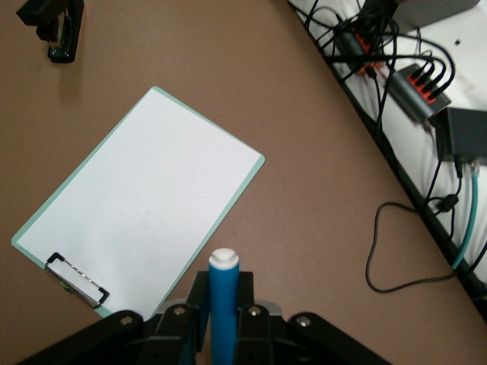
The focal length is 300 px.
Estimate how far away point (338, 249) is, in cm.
41.9
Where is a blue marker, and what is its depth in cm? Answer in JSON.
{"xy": [224, 260], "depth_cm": 14.7}
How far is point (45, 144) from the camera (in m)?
0.444
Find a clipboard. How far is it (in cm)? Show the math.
Position in the image: (125, 224)
Edge pixels: (71, 291), (204, 118)
Apparent size = √((204 − 71)² + (291 − 118)²) = 218 px
True size ≈ 30.6 cm
Depth = focal length × true size ÷ apparent size = 300 × 30.6 ÷ 218 = 42.1 cm
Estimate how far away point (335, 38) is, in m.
0.512
